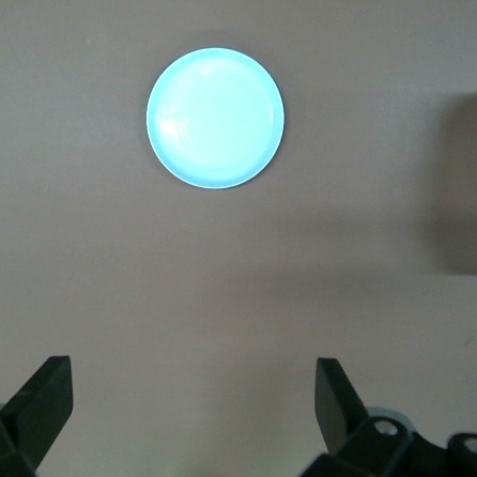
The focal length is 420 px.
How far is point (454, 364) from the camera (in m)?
0.62
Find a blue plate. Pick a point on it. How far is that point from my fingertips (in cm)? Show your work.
Where the fingertips would meet: pixel (193, 381), depth ≈ 16.4 cm
Blue plate: pixel (214, 107), depth ≈ 56.7 cm
Forward = object depth - fingertip depth = 56.7 - 16.4 = 40.3 cm
Right of the fingertips ≈ 0.3 cm
Down from the fingertips ≈ -22.3 cm
Total distance = √(forward² + right² + down²) = √(40.3² + 0.3² + (-22.3)²) = 46.1 cm
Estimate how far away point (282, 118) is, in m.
0.56
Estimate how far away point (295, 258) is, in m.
0.60
